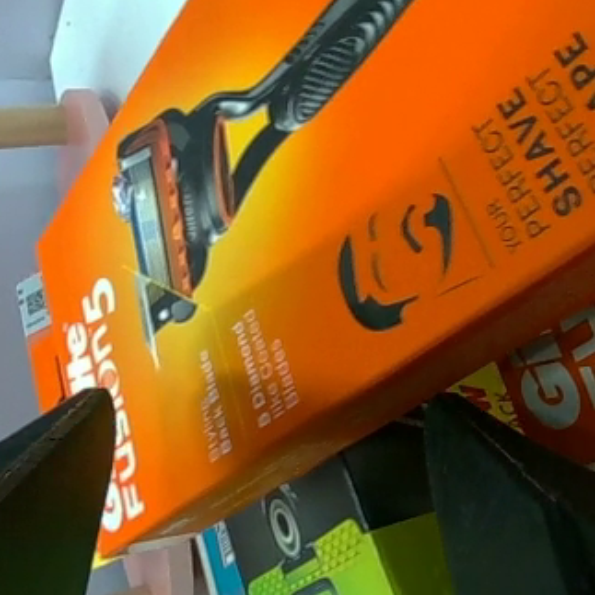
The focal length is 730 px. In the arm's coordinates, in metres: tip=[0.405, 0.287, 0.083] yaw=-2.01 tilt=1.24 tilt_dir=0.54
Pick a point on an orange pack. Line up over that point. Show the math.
Orange pack: pixel (422, 179)
Spot straight below the gripper: (256, 396)
Error right in the picture ≈ 0.035 m
Error up in the picture ≈ 0.048 m
Picture right, in the arm's axes = (cos(yaw), sin(yaw)) = (cos(-2.01), sin(-2.01)) = (-0.425, -0.905)
Picture up, in the arm's axes = (-sin(yaw), cos(yaw)) = (0.905, -0.425)
Move = error right · picture right + error up · picture up = 0.035 · (-0.425, -0.905) + 0.048 · (0.905, -0.425) = (0.029, -0.052) m
Target = tip + move = (0.405, 0.287) + (0.029, -0.052) = (0.434, 0.235) m
Distance to move = √(0.029² + (-0.052)²) = 0.060 m
Lined up already (within 0.02 m)? 0.060 ≥ 0.02, so no
